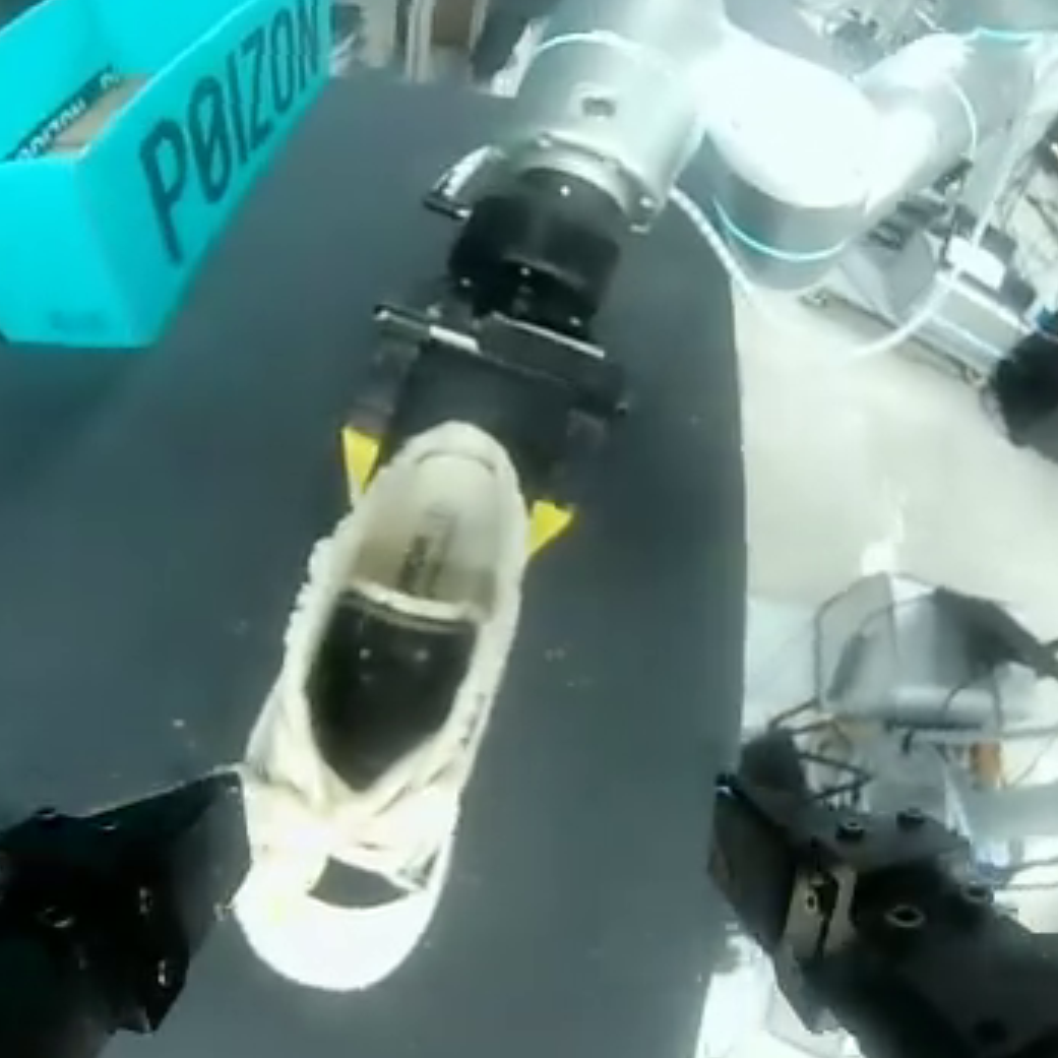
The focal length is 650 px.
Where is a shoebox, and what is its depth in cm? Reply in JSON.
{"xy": [41, 199], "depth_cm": 23.5}
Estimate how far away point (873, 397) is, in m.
1.458
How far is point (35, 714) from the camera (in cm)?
27.3
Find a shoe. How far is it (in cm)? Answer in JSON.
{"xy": [367, 739], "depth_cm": 23.0}
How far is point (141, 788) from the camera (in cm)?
27.2
